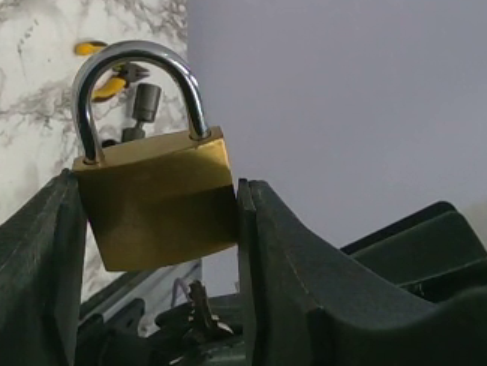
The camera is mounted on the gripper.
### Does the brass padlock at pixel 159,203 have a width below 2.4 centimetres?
nope

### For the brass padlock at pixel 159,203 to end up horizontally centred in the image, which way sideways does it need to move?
right

